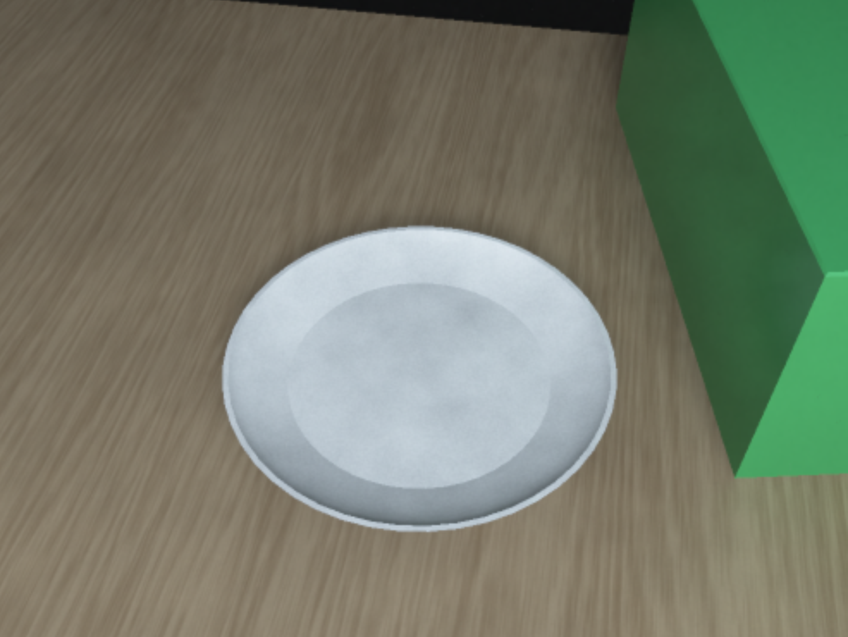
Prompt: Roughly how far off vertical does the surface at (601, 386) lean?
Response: 55 degrees.

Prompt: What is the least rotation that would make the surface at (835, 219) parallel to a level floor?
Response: 0 degrees.

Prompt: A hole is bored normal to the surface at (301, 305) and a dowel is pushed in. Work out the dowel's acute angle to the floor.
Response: 66 degrees.

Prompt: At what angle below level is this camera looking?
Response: 48 degrees.

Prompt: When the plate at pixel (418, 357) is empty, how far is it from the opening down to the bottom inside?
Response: 1 cm.

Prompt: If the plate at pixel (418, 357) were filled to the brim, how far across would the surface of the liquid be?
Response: 13 cm.

